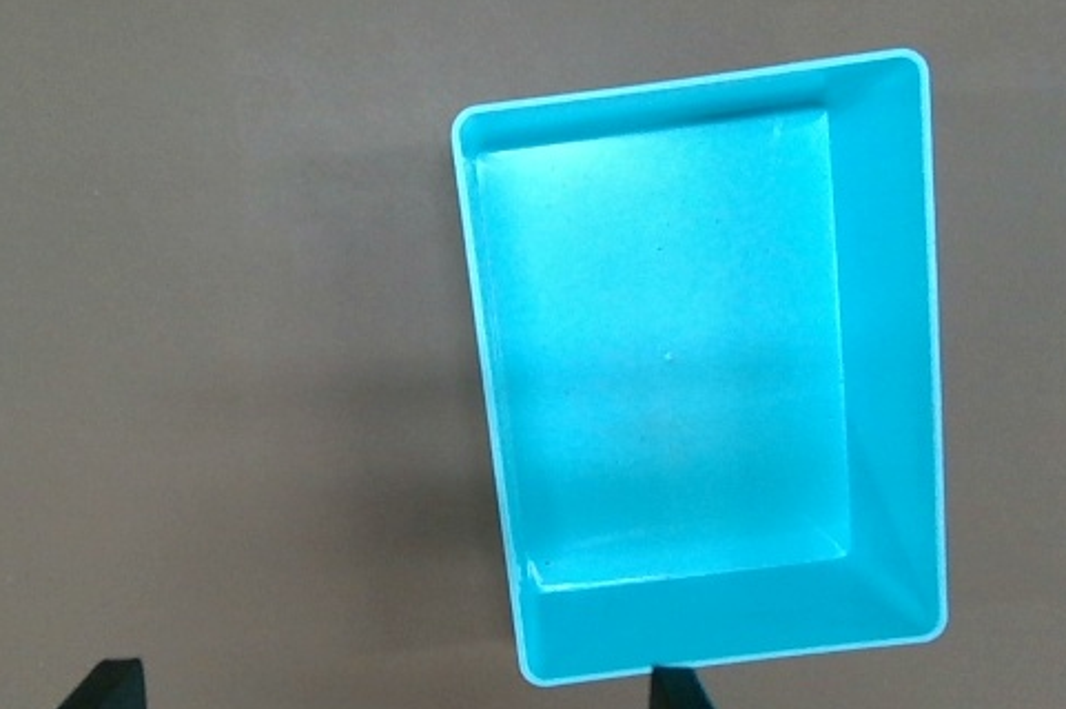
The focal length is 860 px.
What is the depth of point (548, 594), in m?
0.574
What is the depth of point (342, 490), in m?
0.566
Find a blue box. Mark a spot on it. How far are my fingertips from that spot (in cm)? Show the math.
Where the fingertips would meet: pixel (405, 687), depth ~ 16.4 cm
Blue box: pixel (701, 255), depth ~ 53.6 cm
Forward = object depth - fingertip depth = 53.6 - 16.4 = 37.2 cm
Right of the fingertips ~ 16.1 cm
Down from the fingertips ~ -13.5 cm
Total distance = sqrt(forward**2 + right**2 + down**2) = sqrt(37.2**2 + 16.1**2 + (-13.5)**2) = 42.7 cm
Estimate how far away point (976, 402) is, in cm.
55.1
